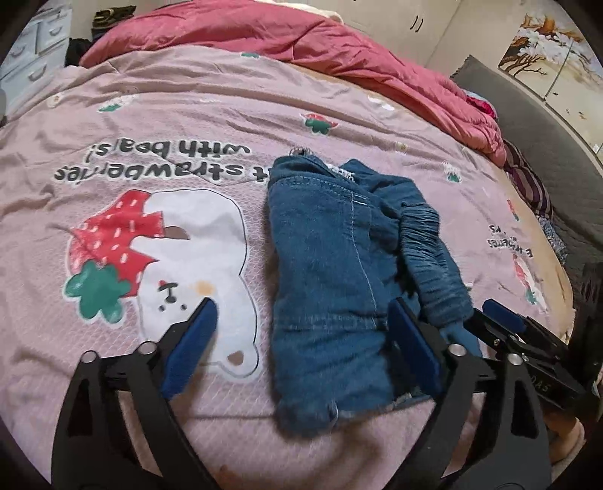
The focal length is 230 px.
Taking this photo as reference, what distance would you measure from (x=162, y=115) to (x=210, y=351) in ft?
0.80

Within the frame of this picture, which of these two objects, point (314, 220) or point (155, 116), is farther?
point (155, 116)

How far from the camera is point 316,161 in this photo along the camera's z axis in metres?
0.17

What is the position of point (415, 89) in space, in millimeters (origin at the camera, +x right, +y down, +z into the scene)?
(399, -521, 606)

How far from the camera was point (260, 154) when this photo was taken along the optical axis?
21.7cm

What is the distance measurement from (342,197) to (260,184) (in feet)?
0.27

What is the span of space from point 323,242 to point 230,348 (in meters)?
0.08

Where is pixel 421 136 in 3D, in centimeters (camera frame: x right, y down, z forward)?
(25.9, -22.2, 41.1)

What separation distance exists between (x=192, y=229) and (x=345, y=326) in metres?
0.12

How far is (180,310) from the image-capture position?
121 millimetres

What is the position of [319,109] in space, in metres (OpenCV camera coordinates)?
(0.030, -0.203, 0.320)

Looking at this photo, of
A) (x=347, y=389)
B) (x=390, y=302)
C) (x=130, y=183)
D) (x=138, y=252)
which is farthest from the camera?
(x=130, y=183)

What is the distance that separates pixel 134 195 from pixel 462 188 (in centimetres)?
51.0

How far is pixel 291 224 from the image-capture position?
0.13m

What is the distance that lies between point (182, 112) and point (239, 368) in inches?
10.28

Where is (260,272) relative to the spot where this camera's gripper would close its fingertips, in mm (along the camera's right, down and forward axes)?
(-27, -13, 25)

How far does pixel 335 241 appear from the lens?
0.436ft

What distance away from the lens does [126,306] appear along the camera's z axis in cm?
10.9

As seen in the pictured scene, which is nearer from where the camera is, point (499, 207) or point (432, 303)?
point (432, 303)

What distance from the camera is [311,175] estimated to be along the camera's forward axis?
6.23 inches

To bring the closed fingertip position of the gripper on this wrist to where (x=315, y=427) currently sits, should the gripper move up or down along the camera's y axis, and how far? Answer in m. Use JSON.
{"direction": "down", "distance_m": 0.050}

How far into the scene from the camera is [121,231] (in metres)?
0.14

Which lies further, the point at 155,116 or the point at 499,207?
the point at 499,207

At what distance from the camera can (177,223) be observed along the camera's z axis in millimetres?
157

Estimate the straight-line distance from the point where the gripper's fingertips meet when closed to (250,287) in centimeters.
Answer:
3.6

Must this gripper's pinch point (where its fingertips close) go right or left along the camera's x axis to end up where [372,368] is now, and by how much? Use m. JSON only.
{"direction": "right", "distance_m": 0.033}

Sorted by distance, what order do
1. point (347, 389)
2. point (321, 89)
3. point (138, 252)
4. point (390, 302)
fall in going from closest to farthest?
1. point (347, 389)
2. point (390, 302)
3. point (138, 252)
4. point (321, 89)
